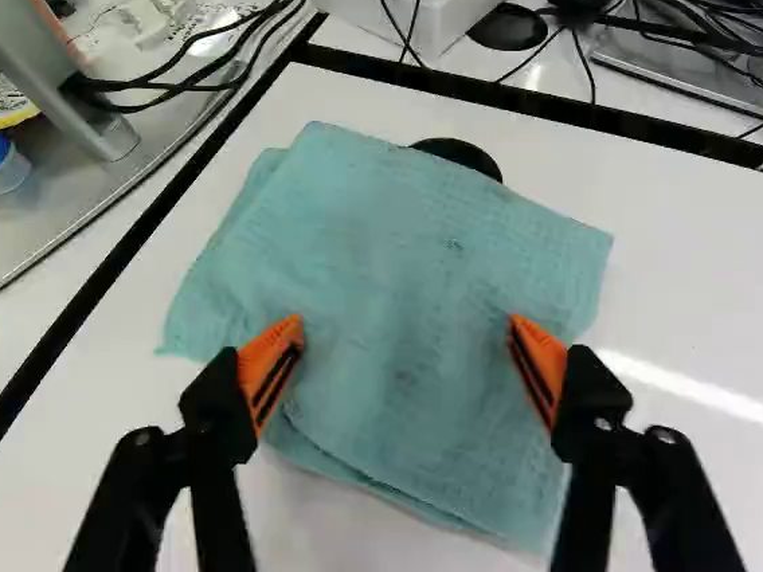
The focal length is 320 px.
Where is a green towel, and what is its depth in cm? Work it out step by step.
Position in the image: (402, 262)
Endpoints: (339, 479), (470, 167)
Size in the image = √((470 - 339)² + (479 - 167)²) = 338 px
Real size ≈ 20.1 cm
Distance from the camera = focal length × real size / size in the image = 320 × 20.1 / 338 = 19.0 cm
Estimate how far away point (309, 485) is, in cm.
16.4
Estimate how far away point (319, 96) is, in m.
0.295
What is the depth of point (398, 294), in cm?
18.9
